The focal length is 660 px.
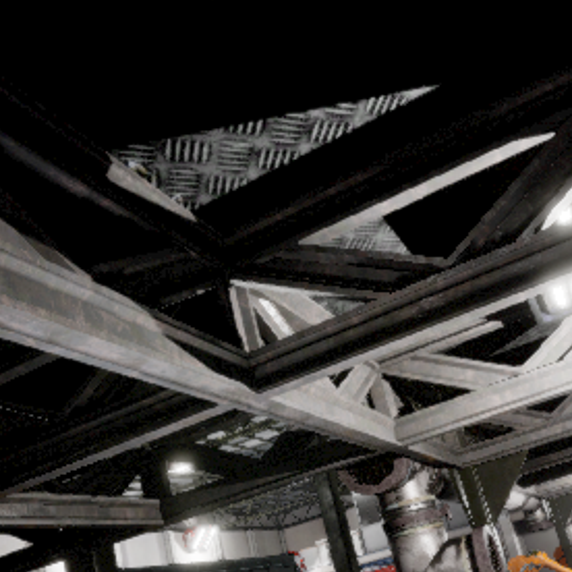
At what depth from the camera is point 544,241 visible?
2503mm

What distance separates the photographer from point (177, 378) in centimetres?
250

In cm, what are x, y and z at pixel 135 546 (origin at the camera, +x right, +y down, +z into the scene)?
(-706, 1239, 3055)

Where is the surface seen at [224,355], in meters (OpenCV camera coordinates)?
(-0.24, 0.31, 2.80)

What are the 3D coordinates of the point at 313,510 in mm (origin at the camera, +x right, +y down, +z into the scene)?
(1889, 14983, 42092)

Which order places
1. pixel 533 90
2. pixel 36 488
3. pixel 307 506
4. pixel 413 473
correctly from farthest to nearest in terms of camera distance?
pixel 307 506 > pixel 413 473 > pixel 36 488 > pixel 533 90

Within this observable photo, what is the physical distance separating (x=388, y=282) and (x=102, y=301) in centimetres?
116

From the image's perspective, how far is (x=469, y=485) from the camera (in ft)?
19.7

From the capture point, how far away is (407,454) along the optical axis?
191 inches

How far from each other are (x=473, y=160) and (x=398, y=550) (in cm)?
354

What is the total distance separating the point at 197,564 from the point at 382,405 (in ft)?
51.1

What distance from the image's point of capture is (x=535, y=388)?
13.9 ft

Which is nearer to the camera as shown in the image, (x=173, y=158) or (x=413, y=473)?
(x=173, y=158)

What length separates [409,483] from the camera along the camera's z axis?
5236 mm

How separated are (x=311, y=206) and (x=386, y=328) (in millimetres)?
691

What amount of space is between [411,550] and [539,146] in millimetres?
3433

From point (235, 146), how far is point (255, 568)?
66.6ft

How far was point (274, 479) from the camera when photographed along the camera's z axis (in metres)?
4.87

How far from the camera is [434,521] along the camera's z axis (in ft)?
16.9

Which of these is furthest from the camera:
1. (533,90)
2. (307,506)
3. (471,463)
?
(307,506)

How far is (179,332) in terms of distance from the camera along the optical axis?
254cm

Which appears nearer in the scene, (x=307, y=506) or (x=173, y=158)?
(x=173, y=158)
